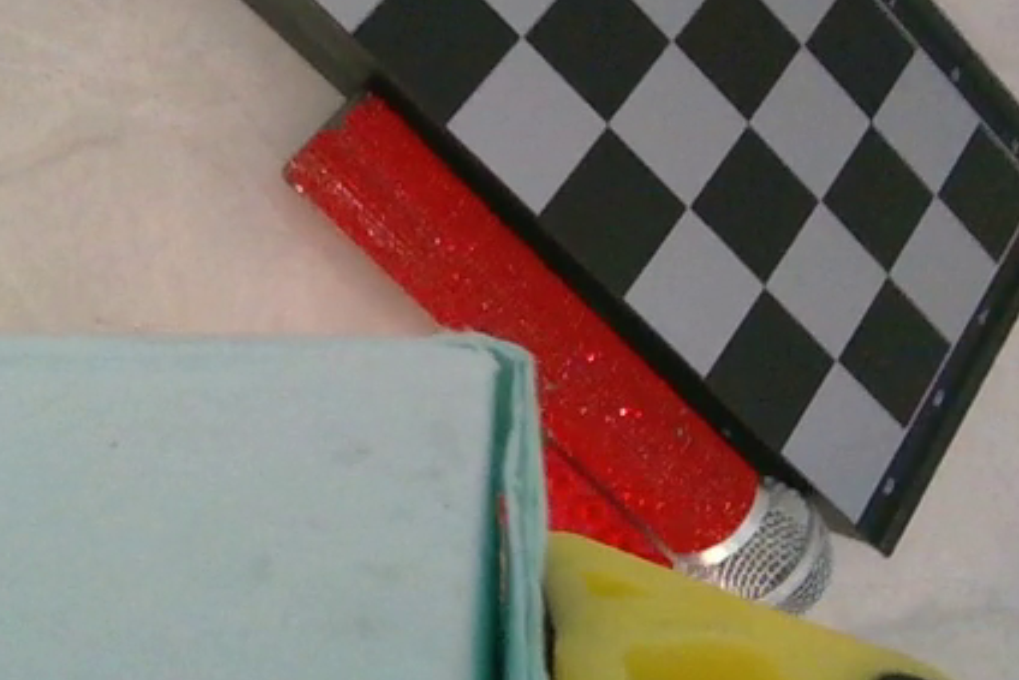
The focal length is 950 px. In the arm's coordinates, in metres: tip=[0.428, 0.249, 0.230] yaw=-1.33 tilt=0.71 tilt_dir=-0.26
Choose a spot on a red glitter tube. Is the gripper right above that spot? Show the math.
Red glitter tube: at (493, 301)
Going straight down, the gripper lands at: (171, 445)
Gap right in the image ≈ 0.092 m
Gap up in the image ≈ 0.042 m
Image right, in the arm's axes = (cos(yaw), sin(yaw)) = (cos(-1.33), sin(-1.33)) = (0.238, -0.971)
Image up, in the arm's axes = (-sin(yaw), cos(yaw)) = (0.971, 0.238)
Move = gap right × image right + gap up × image up = 0.092 × (0.238, -0.971) + 0.042 × (0.971, 0.238) = (0.063, -0.079) m
Target = tip + move = (0.428, 0.249) + (0.063, -0.079) = (0.491, 0.170) m
Length of the move = √(0.063² + (-0.079)²) = 0.101 m
Lined up (within 0.02 m)? 0.101 ≥ 0.02, so no
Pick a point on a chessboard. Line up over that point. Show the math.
Chessboard: at (602, 37)
Going straight down, the gripper lands at: (171, 445)
Gap right in the image ≈ 0.127 m
Gap up in the image ≈ 0.128 m
Image right, in the arm's axes = (cos(yaw), sin(yaw)) = (cos(-1.33), sin(-1.33)) = (0.238, -0.971)
Image up, in the arm's axes = (-sin(yaw), cos(yaw)) = (0.971, 0.238)
Move = gap right × image right + gap up × image up = 0.127 × (0.238, -0.971) + 0.128 × (0.971, 0.238) = (0.155, -0.093) m
Target = tip + move = (0.428, 0.249) + (0.155, -0.093) = (0.583, 0.156) m
Length of the move = √(0.155² + (-0.093)²) = 0.181 m
Lined up before moving (within 0.02 m)? 0.181 ≥ 0.02, so no
